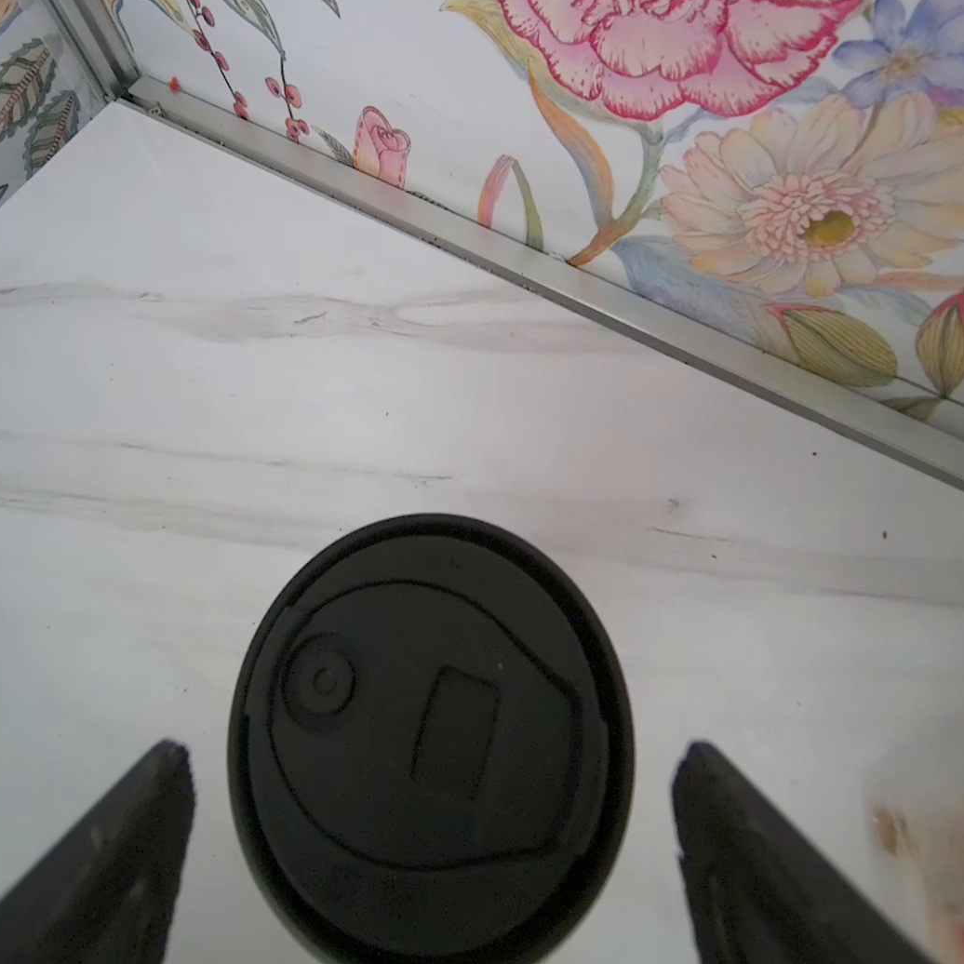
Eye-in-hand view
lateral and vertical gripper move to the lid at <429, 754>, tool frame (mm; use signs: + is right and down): [-1, 21]
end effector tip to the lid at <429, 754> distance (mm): 30
